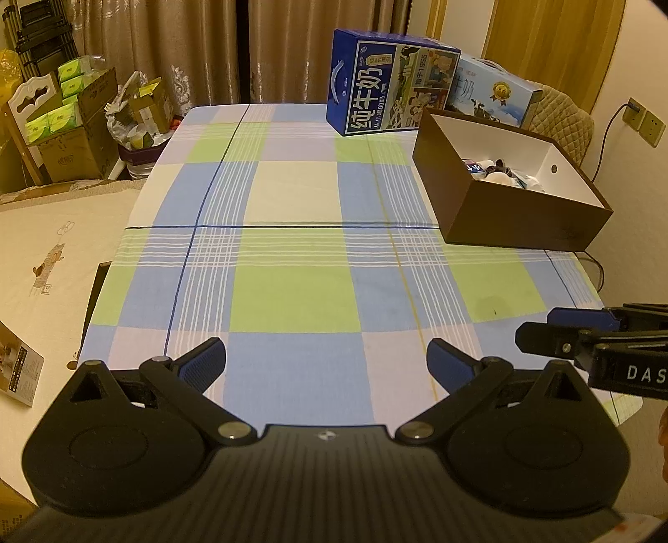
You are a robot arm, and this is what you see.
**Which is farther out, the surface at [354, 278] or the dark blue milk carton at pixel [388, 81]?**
the dark blue milk carton at pixel [388, 81]

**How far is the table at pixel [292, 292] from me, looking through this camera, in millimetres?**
approx. 373 mm

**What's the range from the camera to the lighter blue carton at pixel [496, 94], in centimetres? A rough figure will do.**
approx. 57 cm

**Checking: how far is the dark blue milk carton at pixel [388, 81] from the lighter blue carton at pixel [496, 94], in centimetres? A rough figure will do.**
approx. 27 cm

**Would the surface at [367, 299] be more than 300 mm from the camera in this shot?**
yes

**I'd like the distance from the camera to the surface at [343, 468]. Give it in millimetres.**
approx. 50 mm

